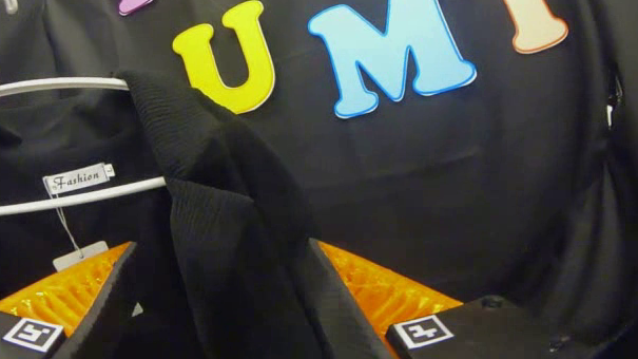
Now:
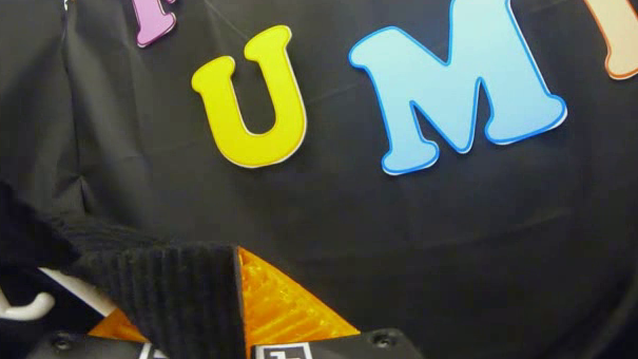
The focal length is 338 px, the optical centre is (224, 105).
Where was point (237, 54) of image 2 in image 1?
[215, 22]
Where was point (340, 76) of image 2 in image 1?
[301, 41]
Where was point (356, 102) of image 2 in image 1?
[314, 62]
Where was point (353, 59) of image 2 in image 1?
[311, 29]
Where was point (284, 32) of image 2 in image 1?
[256, 5]
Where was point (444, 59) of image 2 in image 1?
[382, 31]
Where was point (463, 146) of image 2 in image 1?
[397, 96]
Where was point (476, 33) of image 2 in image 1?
[408, 13]
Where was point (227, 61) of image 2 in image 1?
[205, 28]
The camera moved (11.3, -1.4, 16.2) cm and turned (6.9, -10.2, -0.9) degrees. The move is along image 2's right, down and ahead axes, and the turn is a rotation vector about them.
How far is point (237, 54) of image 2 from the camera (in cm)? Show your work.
Match in image 1: (215, 22)
Lens distortion: too large to triangulate
Estimated depth ≈ 77.9 cm
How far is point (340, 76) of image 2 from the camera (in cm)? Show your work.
Match in image 1: (301, 41)
Lens distortion: too large to triangulate
Estimated depth ≈ 61.5 cm
